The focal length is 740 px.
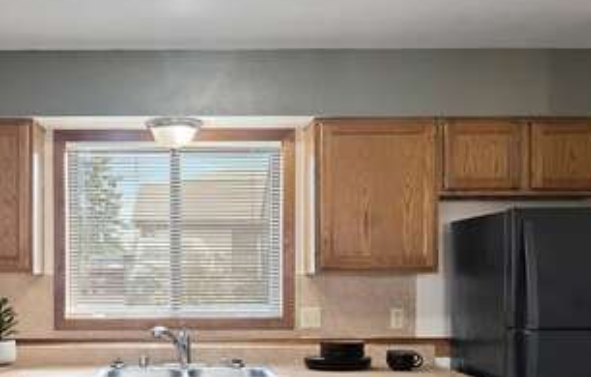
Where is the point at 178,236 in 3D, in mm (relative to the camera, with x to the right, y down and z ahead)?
(-616, 253, 3866)

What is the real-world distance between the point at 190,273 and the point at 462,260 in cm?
134

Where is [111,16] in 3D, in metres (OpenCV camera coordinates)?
(-0.77, -0.71, 3.08)

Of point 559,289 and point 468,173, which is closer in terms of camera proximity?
point 559,289

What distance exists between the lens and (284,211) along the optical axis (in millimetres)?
3954

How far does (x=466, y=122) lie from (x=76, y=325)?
85.2 inches

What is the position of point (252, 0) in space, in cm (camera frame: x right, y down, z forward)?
(-18, -73, 301)

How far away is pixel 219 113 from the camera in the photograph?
3.57 meters

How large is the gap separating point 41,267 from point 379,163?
67.8 inches

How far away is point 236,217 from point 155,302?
24.5 inches

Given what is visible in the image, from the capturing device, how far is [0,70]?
343cm

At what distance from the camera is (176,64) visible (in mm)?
3555

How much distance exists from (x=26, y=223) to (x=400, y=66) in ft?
6.34

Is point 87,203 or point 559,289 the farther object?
point 87,203

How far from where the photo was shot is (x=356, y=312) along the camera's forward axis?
387cm

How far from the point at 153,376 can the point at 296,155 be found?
1359 millimetres

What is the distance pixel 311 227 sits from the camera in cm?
366

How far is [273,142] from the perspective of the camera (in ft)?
13.1

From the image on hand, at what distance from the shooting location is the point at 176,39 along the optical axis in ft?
11.3

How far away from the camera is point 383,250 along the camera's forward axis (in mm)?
3621
